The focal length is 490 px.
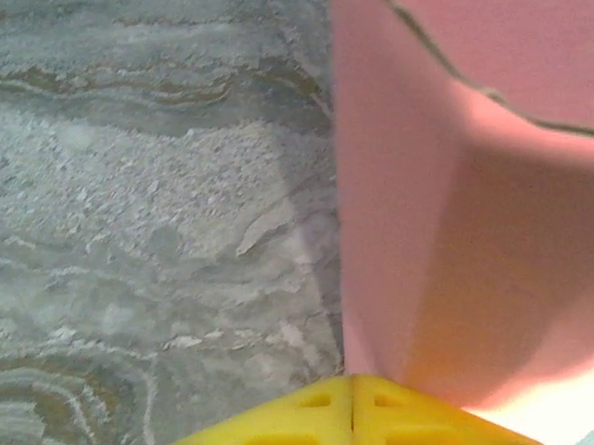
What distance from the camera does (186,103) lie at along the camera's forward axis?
204 millimetres

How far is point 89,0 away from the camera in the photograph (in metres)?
0.230

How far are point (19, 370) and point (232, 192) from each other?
85 millimetres

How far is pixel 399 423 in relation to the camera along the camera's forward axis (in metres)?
0.070

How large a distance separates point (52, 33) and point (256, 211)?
0.119 m

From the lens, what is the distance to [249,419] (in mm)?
74

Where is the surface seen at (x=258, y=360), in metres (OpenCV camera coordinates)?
(-0.011, 0.041, 0.150)

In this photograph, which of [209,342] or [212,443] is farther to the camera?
[209,342]

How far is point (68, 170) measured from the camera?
176 mm

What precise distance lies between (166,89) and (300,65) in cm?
6.4

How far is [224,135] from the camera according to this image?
0.199m

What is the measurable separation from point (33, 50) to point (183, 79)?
0.059m

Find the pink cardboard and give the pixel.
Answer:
(526,244)

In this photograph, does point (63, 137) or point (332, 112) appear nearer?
point (63, 137)

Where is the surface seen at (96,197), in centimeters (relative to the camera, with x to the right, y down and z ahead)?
(-6.7, -0.8, 17.2)

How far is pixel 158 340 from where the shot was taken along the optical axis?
14.9cm

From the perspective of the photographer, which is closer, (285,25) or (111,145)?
(111,145)

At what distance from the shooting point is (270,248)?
0.568 ft
